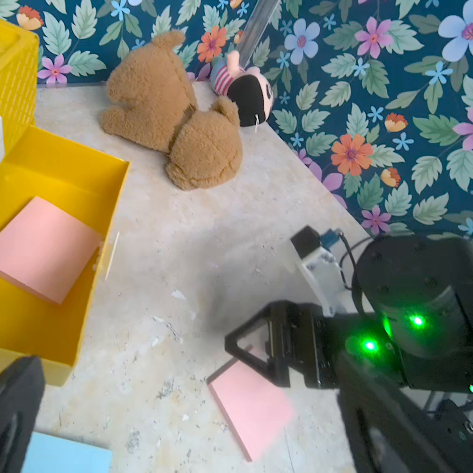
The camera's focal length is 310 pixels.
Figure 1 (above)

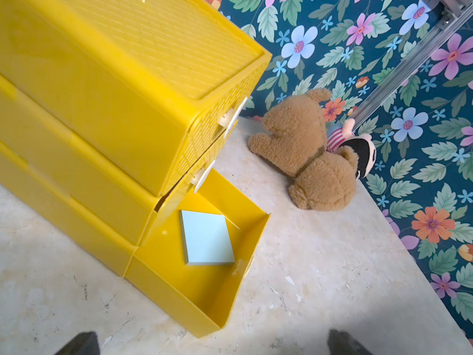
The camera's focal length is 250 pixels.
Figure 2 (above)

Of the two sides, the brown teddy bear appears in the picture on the right.
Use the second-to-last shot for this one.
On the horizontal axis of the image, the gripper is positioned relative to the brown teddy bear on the right.
